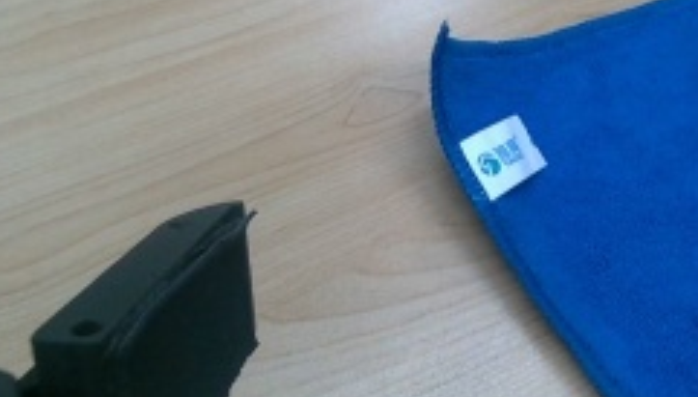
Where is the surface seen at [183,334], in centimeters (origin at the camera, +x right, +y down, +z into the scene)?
(-1.9, 1.6, 7.9)

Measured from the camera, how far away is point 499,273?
0.188m

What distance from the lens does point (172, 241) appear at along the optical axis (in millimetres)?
86

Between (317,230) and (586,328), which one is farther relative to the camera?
(317,230)

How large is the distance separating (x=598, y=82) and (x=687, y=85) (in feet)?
0.123

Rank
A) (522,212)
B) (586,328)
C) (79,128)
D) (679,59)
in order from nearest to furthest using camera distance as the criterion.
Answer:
(586,328)
(522,212)
(79,128)
(679,59)

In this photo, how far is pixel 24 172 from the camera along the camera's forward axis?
20.8 centimetres

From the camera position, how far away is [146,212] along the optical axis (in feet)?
0.656

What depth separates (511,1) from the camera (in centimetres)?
25.8

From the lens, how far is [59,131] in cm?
21.7

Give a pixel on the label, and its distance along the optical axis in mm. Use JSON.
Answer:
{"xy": [505, 155], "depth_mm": 196}

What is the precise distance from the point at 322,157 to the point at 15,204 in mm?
92

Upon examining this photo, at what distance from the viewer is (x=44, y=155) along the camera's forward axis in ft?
0.695

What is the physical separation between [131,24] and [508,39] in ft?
0.472

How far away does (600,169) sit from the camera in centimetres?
20.8

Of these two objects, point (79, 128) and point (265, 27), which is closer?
point (79, 128)

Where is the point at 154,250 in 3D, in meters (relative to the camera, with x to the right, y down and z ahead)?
(-0.024, 0.007, 0.084)

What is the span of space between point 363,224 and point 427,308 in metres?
0.034
